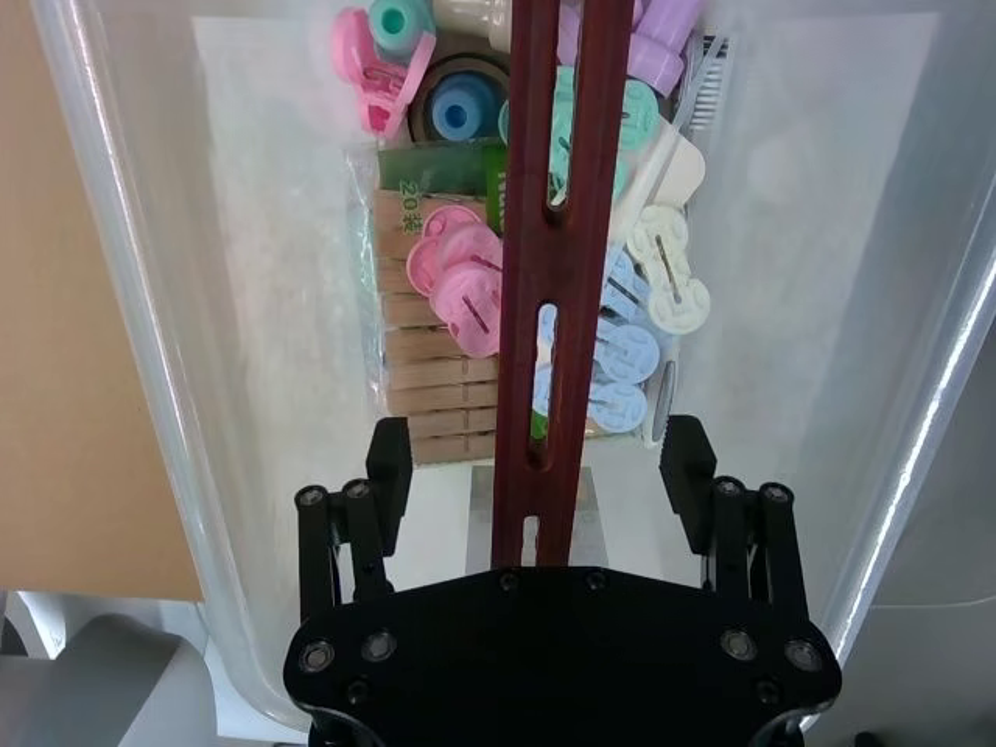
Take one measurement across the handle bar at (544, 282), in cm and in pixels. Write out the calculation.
Actual size: about 2.1 cm
Edges: (502, 281), (600, 285)
Apparent size = sqrt((600 - 502)^2 + (285 - 281)^2) = 98 px
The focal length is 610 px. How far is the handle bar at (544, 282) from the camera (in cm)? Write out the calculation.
Distance = focal length * actual size / apparent size = 610 * 2.1 / 98 = 13.1 cm
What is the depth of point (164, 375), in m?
0.153
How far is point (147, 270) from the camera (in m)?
0.141
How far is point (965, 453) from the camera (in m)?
0.957
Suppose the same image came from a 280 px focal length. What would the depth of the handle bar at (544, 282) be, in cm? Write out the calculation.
Distance = focal length * actual size / apparent size = 280 * 2.1 / 98 = 6.0 cm
